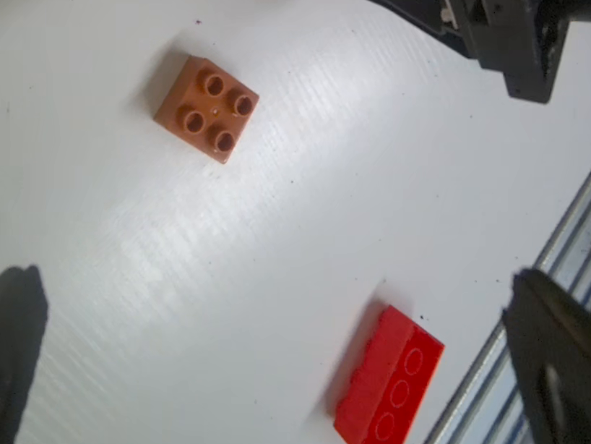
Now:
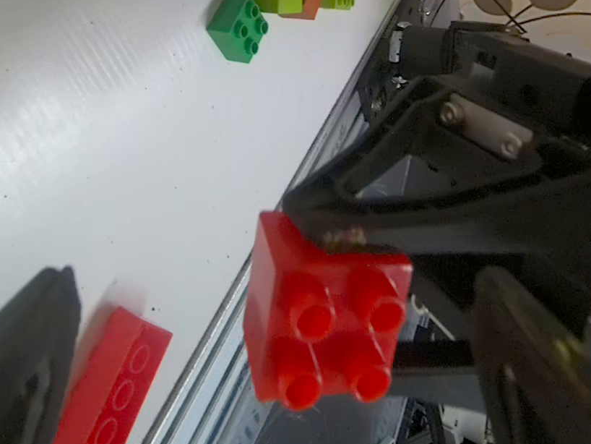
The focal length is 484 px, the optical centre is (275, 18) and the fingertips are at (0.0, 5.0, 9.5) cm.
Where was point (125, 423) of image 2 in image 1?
[403, 420]
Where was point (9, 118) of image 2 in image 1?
[293, 114]
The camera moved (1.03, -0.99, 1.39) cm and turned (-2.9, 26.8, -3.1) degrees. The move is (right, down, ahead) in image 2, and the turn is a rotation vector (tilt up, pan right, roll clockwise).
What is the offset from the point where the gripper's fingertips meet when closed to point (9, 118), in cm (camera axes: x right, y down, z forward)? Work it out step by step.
In image 1: (293, 114)
Lens distortion: small
With the camera's turn undone = (293, 114) rotated by (2.9, -26.8, 3.1) degrees = (48, 91)
Shift in x = 48 − 9 = 39 px
Pixels from centre = 48 − 275 = -227 px
Depth = (focal length × move right − pixels from centre × move ahead) ÷ shift = (484 × 1.03 − (-227) × 1.39) ÷ 39 = (498.52 − (-315.53)) ÷ 39 = 814.05 ÷ 39 = 20.9 cm
Right of the camera ≈ -11.5 cm
Down from the camera ≈ 4.0 cm
From the fingertips = (right, down, depth) − fingertips = (-11.5, 4.0, 20.9) − (0.0, 5.0, 9.5) = (-11.5, -1.0, 11.4) cm
Between the fingers? no
